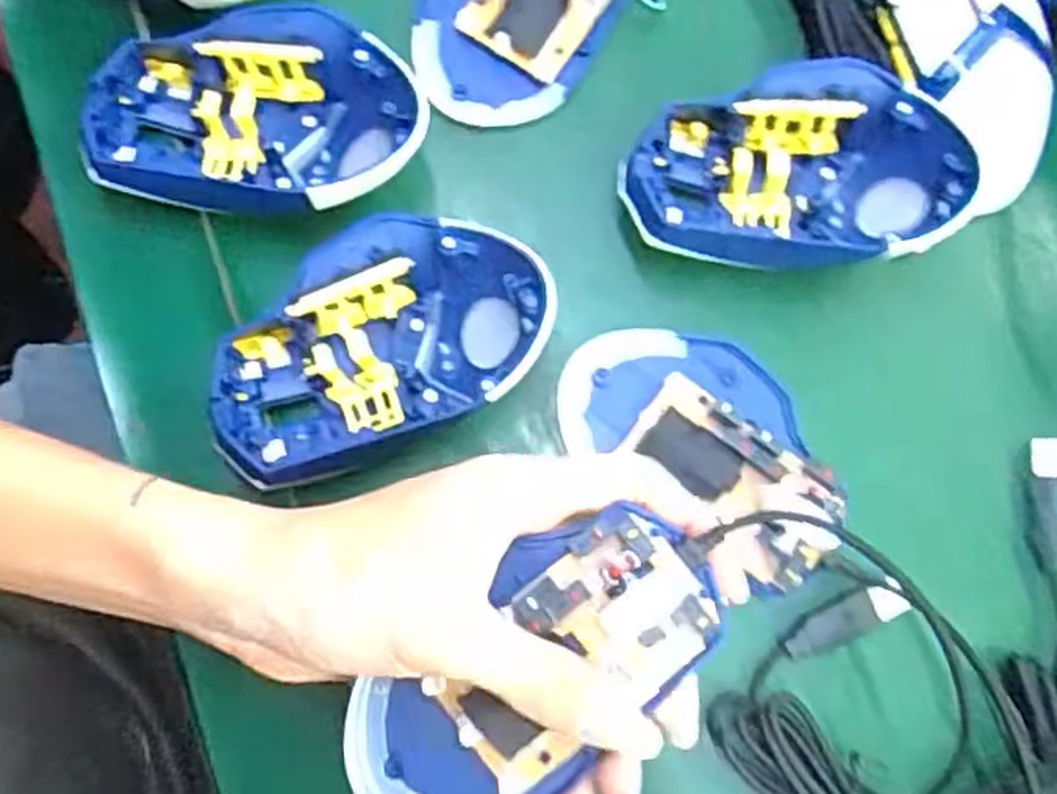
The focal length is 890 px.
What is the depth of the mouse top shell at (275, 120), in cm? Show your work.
Opposite edges: (80, 110), (429, 107)
Physical size ≈ 12.8 cm
Size in the image = √((429 − 80)² + (110 − 107)²) = 349 px
Depth = focal length × physical size / size in the image = 890 × 12.8 / 349 = 32.6 cm
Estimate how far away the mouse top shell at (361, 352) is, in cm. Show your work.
Opposite edges: (210, 421), (544, 261)
Physical size ≈ 13.1 cm
Size in the image = √((544 − 210)² + (421 − 261)²) = 370 px
Depth = focal length × physical size / size in the image = 890 × 13.1 / 370 = 31.5 cm
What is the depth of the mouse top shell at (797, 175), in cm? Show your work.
Opposite edges: (617, 194), (970, 144)
Physical size ≈ 13.1 cm
Size in the image = √((970 − 617)² + (194 − 144)²) = 357 px
Depth = focal length × physical size / size in the image = 890 × 13.1 / 357 = 32.7 cm
